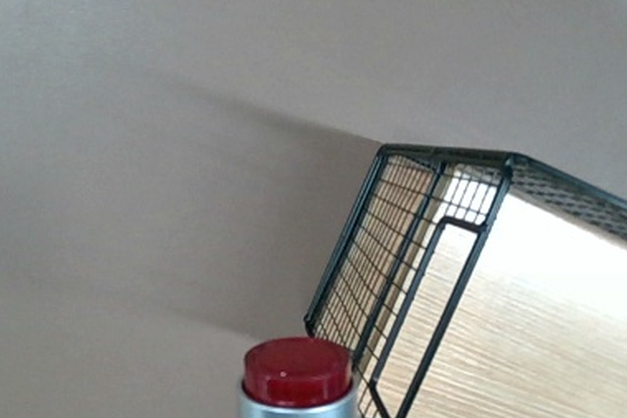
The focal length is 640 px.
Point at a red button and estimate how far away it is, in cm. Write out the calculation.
Position in the image: (291, 372)
Edge pixels: (245, 372), (350, 372)
Span in the image = 350 - 245 = 105 px
True span ≈ 2.3 cm
Depth = focal length × true span / span in the image = 640 × 2.3 / 105 = 14.0 cm
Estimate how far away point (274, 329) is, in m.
0.517
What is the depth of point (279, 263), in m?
0.506
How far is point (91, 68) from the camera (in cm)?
45.8
